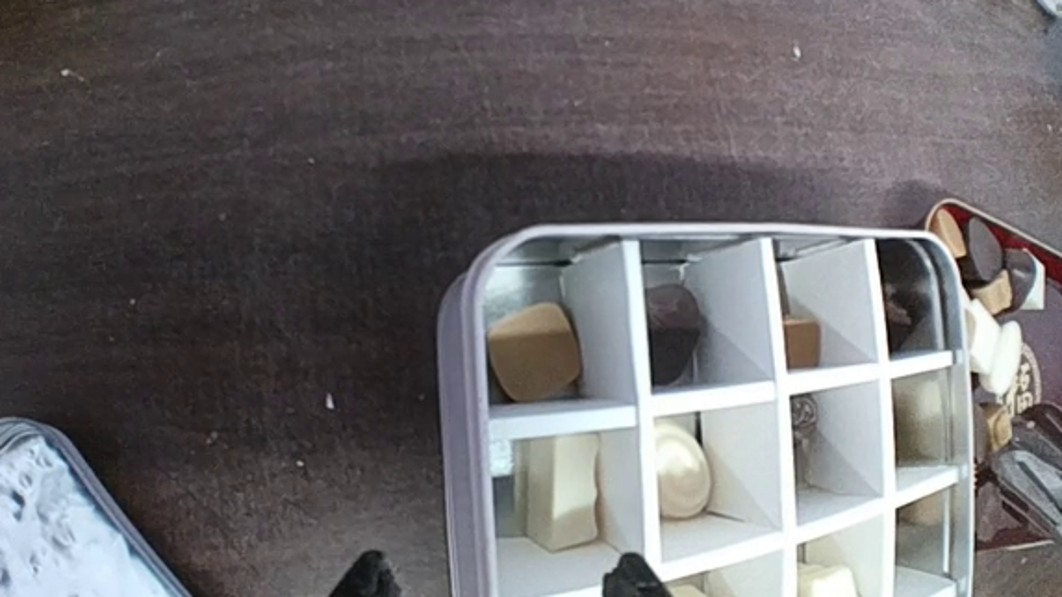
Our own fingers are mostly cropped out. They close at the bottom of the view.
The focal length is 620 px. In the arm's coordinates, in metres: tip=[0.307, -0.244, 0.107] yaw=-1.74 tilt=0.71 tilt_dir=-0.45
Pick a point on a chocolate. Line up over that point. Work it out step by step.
Chocolate: pixel (673, 314)
Where the gripper would land: (426, 501)
Gap right in the picture: about 0.074 m
Gap up in the picture: about 0.059 m
Picture right, in the arm's axes = (cos(yaw), sin(yaw)) = (cos(-1.74), sin(-1.74)) = (-0.168, -0.986)
Picture up, in the arm's axes = (-sin(yaw), cos(yaw)) = (0.986, -0.168)
Move = gap right * picture right + gap up * picture up = 0.074 * (-0.168, -0.986) + 0.059 * (0.986, -0.168) = (0.046, -0.083) m
New position = tip + move = (0.307, -0.244) + (0.046, -0.083) = (0.353, -0.327) m
Length of the move = sqrt(0.046^2 + (-0.083)^2) = 0.095 m
Already lined up (within 0.02 m)? 0.095 >= 0.02, so no
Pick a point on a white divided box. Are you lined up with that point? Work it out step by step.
White divided box: pixel (859, 501)
Where the gripper would land: (426, 501)
Gap right in the picture: about 0.135 m
Gap up in the picture: about -0.006 m
Picture right, in the arm's axes = (cos(yaw), sin(yaw)) = (cos(-1.74), sin(-1.74)) = (-0.168, -0.986)
Picture up, in the arm's axes = (-sin(yaw), cos(yaw)) = (0.986, -0.168)
Move = gap right * picture right + gap up * picture up = 0.135 * (-0.168, -0.986) + (-0.006) * (0.986, -0.168) = (-0.029, -0.132) m
New position = tip + move = (0.307, -0.244) + (-0.029, -0.132) = (0.278, -0.376) m
Length of the move = sqrt((-0.029)^2 + (-0.132)^2) = 0.135 m
Lined up (within 0.02 m)? 0.135 >= 0.02, so no
